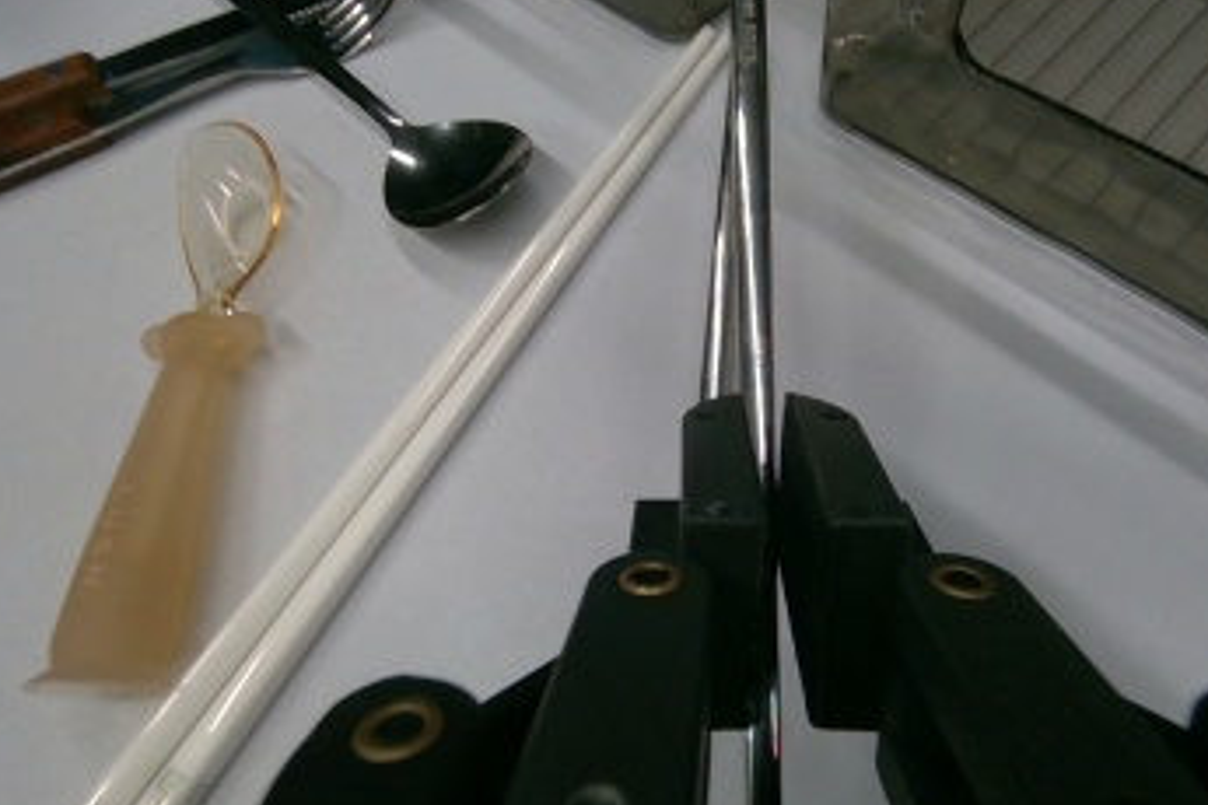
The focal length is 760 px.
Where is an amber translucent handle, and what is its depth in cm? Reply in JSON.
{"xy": [120, 635], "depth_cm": 13.2}
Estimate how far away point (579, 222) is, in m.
0.180
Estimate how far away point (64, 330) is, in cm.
17.9
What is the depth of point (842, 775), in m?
0.120
